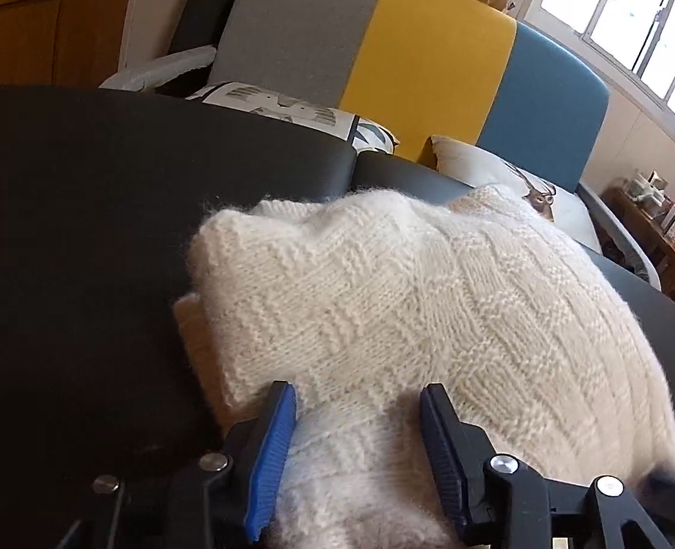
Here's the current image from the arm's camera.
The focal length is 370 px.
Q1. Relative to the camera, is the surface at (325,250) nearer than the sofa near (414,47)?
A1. yes

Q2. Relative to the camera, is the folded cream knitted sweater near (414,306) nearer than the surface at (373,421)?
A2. no

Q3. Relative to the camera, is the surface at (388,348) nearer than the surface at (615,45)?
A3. yes

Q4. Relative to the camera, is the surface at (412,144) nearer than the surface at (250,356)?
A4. no

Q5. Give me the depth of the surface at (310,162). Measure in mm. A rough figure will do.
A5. about 408 mm

